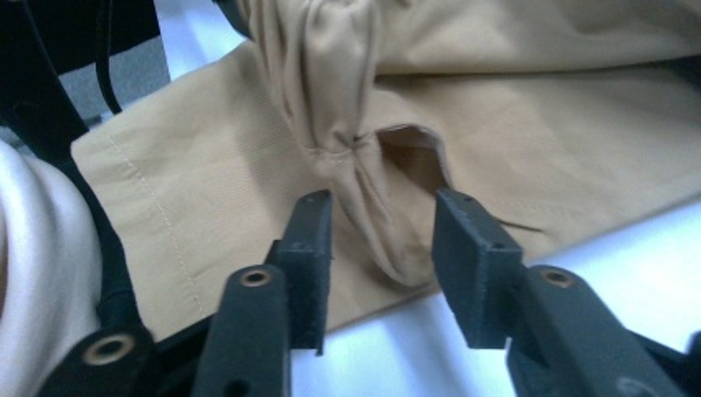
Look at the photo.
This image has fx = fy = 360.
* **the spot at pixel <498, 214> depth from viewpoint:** 12.0 cm
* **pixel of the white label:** can't see any white label
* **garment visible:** yes
